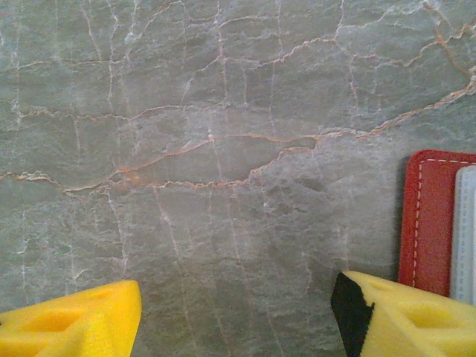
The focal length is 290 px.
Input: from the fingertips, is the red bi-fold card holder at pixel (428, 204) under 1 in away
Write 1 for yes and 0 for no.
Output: 0
